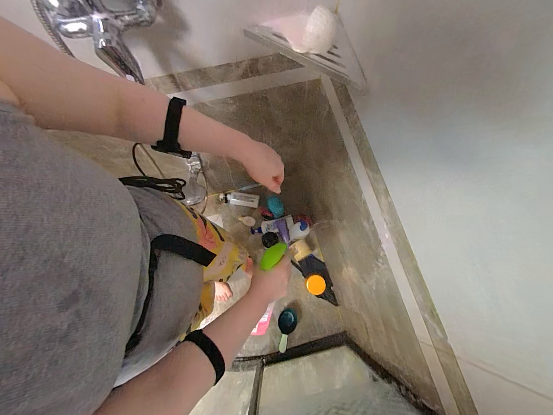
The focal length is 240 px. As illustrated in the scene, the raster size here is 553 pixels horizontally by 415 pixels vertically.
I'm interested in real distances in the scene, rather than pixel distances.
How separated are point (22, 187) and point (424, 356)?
76.8cm

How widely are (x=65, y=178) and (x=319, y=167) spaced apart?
3.321 feet

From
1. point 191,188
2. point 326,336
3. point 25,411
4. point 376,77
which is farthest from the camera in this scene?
point 326,336

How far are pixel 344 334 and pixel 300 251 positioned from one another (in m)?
0.496

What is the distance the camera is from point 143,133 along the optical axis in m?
0.381

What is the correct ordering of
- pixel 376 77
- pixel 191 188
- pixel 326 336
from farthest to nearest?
pixel 326 336, pixel 191 188, pixel 376 77

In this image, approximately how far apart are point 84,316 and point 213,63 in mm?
638

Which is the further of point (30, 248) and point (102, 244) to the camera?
point (102, 244)

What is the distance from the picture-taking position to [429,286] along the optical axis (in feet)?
1.601

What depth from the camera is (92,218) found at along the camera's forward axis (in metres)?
0.219

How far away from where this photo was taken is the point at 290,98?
2.786 ft

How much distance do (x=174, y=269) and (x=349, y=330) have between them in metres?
1.181

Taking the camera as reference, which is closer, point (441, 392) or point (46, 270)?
point (46, 270)

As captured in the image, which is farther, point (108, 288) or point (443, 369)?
point (443, 369)

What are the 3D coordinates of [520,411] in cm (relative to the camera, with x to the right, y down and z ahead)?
(36.1, 30.3, 35.7)

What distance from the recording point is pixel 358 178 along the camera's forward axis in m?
0.691

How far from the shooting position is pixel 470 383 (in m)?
0.443

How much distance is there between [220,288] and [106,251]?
1.215m

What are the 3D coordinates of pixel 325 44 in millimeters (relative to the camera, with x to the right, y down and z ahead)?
(110, -366, 542)

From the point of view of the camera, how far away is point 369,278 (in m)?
0.803

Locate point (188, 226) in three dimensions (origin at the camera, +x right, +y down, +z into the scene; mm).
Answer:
(-168, 37, 461)

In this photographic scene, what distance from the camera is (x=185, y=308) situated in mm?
433

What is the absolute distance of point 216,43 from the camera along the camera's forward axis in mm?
586
